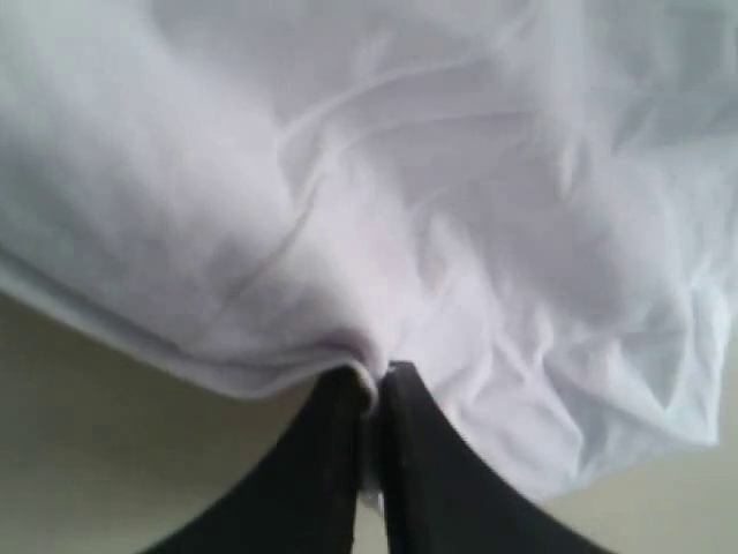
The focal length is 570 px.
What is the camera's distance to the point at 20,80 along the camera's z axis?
10.1 centimetres

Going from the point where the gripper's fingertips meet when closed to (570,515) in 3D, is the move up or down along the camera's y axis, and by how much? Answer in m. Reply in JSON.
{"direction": "down", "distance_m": 0.072}

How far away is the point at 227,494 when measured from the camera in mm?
70

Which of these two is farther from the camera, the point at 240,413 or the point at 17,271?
the point at 240,413

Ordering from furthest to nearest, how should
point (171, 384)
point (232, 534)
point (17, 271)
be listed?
point (171, 384) > point (17, 271) > point (232, 534)

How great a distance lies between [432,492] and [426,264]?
0.10 meters

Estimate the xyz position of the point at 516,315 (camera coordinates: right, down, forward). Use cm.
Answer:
(4.8, 2.1, 18.3)

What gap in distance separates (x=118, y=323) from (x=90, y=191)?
0.03 meters

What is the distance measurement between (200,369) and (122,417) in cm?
1.9

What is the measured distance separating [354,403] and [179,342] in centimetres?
5.1

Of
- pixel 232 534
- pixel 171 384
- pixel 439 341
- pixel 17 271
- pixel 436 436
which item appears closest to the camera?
pixel 232 534

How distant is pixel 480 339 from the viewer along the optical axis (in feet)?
0.58

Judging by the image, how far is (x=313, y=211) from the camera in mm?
138

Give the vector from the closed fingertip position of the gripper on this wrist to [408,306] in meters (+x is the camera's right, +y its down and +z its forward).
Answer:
(0.010, -0.016, 0.042)

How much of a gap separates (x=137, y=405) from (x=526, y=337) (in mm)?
119

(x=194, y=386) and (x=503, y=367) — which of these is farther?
(x=503, y=367)

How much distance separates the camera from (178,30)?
0.12m

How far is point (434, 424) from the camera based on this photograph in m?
0.09

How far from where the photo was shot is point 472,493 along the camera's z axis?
71 millimetres

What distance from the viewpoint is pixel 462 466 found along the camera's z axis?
7.8 centimetres

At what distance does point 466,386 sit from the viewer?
0.578 feet

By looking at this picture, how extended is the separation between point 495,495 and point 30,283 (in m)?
0.10

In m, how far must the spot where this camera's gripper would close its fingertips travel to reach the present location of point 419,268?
0.05

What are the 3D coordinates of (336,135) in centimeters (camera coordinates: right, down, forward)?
(-0.8, -2.9, 14.0)

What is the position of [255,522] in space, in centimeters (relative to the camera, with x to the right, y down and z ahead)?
(-1.2, 3.0, 6.4)

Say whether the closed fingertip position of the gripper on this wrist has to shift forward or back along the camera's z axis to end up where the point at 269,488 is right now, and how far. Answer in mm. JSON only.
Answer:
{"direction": "back", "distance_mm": 48}

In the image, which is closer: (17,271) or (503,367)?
(17,271)
